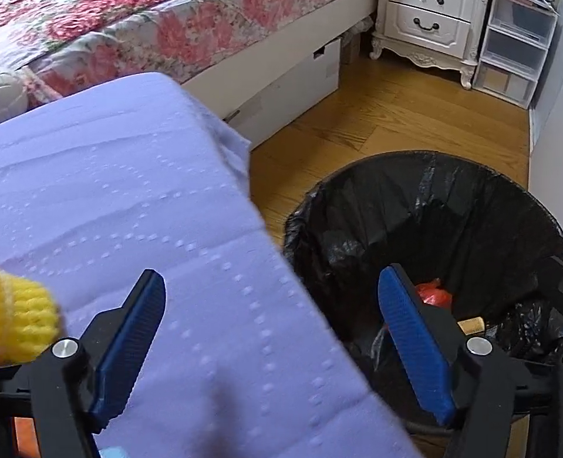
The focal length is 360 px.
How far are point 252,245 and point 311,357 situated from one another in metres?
0.065

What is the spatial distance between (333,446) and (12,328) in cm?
14.3

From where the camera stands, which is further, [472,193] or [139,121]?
[472,193]

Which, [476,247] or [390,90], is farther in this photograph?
[390,90]

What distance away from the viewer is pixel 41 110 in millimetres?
283

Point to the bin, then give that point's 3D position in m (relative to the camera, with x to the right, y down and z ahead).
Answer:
[431, 211], at (0.148, -0.014, 0.335)

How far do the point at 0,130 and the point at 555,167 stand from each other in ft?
3.936

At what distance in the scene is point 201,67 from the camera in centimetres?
74.2

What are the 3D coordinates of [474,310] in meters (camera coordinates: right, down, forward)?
(0.205, 0.093, 0.341)

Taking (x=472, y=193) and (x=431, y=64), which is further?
(x=431, y=64)

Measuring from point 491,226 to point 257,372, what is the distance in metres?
0.299

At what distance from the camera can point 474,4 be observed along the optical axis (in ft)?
3.811

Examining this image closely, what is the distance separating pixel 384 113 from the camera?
1328 mm

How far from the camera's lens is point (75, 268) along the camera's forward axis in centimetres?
17.3

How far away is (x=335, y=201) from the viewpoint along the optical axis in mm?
321

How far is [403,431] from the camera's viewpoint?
0.128 metres

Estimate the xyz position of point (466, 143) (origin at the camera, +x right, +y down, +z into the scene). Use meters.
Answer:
(0.705, -0.303, 1.212)

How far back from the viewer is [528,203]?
296mm
